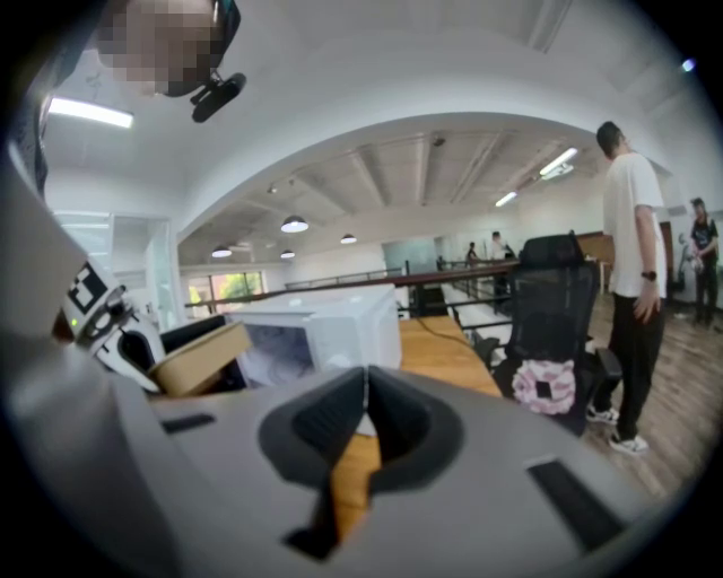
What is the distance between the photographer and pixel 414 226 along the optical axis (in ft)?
16.834

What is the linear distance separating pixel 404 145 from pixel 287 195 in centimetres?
313.5

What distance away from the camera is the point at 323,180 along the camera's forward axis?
3.907 m

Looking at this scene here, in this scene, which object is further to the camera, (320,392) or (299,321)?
(299,321)

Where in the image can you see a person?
(635, 283)

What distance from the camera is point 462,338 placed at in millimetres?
591

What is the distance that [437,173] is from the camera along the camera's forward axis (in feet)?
12.701

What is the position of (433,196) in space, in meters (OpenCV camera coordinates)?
(2.160, -2.781, 4.950)

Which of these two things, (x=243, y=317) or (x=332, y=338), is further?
(x=243, y=317)

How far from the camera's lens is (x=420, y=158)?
3323mm

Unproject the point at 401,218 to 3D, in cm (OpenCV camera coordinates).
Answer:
(113.1, -207.3, 520.5)

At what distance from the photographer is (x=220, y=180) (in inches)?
57.57

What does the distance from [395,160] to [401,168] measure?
33.6 centimetres

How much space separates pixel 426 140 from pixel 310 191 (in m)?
2.997

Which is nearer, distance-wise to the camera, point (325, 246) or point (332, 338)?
point (332, 338)

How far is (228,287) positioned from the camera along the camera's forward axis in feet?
14.848

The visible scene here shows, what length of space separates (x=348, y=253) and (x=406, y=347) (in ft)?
16.783

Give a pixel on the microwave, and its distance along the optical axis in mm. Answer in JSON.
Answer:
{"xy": [329, 327], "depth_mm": 247}

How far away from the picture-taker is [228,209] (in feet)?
11.411
